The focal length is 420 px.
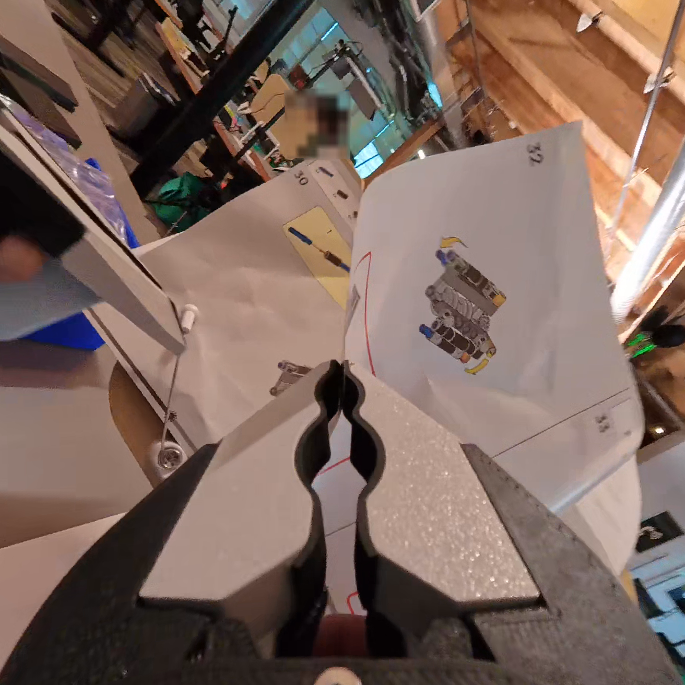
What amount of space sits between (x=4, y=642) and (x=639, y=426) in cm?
37.5

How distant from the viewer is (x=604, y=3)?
3383 millimetres

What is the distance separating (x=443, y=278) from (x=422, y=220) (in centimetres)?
2.5

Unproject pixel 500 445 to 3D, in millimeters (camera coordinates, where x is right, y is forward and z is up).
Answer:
(68, 175, -45)

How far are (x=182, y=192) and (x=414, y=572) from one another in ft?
9.844

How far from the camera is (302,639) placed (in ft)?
0.545

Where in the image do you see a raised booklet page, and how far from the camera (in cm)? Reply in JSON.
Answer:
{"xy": [492, 228], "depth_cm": 19.0}

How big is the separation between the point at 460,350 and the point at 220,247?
173 millimetres

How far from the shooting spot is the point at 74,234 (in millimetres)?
147

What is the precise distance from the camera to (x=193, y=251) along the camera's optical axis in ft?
0.905

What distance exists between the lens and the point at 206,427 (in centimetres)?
21.2

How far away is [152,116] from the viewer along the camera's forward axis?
9.826 feet

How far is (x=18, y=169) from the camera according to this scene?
0.427 ft

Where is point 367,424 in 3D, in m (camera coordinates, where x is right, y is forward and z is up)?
(0.006, 0.100, -0.021)

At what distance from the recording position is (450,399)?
17.4 centimetres
